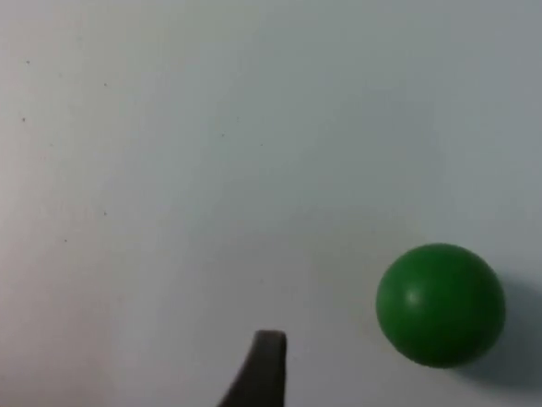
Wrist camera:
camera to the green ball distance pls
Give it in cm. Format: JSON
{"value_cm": 17.9}
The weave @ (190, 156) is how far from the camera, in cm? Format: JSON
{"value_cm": null}
